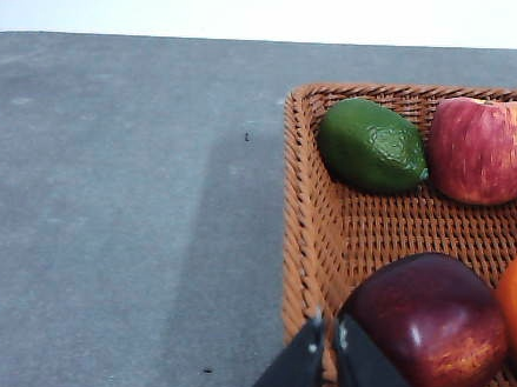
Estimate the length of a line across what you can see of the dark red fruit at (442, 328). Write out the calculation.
True span ≈ 5.9 cm
Endpoints: (381, 268), (492, 377)
Apparent span = √((492 - 381)² + (377 - 268)²) = 156 px
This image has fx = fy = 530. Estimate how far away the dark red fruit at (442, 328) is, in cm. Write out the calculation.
Depth = focal length × true span / apparent span = 530 × 5.9 / 156 = 20.0 cm
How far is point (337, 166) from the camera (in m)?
0.370
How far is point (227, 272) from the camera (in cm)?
31.2
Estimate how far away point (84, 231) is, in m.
0.335
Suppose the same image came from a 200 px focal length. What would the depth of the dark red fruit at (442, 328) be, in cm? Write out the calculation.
Depth = focal length × true span / apparent span = 200 × 5.9 / 156 = 7.6 cm
